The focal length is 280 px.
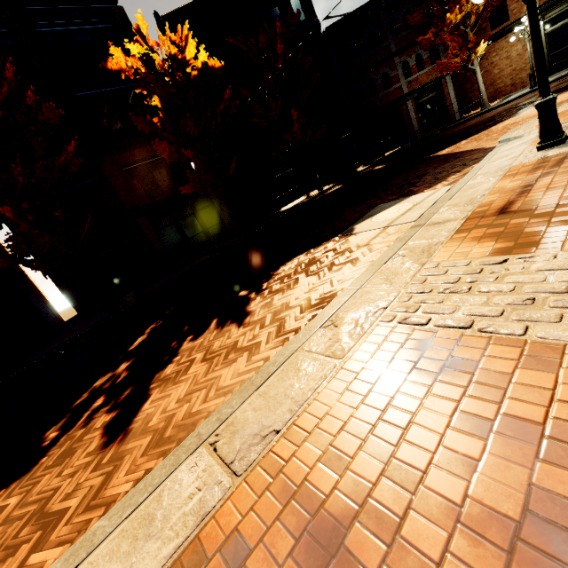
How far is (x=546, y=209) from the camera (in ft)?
11.2

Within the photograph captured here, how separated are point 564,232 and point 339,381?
2732 mm

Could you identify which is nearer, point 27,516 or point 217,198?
point 27,516

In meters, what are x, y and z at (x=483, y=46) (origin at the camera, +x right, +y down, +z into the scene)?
(11.63, -13.86, 16.58)

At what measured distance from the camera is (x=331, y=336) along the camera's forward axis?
3031 millimetres

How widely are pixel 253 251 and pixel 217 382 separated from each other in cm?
794

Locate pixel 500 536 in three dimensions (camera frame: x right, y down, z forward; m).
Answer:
(0.91, 1.05, 1.19)

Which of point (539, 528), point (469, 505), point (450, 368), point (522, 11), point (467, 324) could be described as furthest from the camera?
point (522, 11)

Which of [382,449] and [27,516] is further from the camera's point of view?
[27,516]

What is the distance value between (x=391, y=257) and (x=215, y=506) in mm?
3576

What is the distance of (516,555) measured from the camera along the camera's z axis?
1.12m

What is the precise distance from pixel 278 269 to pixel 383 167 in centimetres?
1336

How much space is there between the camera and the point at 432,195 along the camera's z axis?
21.6 ft

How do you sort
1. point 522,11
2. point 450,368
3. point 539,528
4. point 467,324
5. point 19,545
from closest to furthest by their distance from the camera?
1. point 539,528
2. point 450,368
3. point 467,324
4. point 19,545
5. point 522,11

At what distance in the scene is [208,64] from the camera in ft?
42.4

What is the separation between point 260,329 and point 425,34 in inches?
989

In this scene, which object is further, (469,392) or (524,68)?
(524,68)

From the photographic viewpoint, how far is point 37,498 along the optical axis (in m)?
3.10

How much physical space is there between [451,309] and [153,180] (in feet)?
60.7

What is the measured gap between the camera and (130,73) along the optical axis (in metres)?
12.2

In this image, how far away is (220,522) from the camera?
5.85ft

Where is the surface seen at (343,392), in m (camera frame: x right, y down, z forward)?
(0.48, 0.88, 2.29)

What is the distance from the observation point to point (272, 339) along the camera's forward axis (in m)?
3.90
